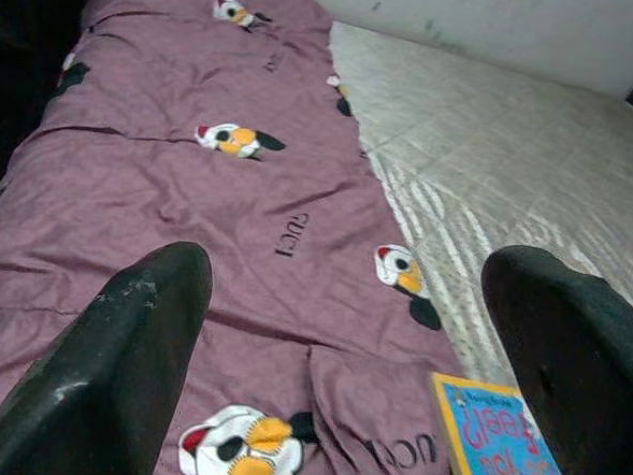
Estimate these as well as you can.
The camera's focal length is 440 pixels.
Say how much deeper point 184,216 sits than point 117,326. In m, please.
0.448
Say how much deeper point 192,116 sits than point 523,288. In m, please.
0.596
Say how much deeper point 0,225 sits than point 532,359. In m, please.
0.384
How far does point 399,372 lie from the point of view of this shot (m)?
0.427
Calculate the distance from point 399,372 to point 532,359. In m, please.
0.365
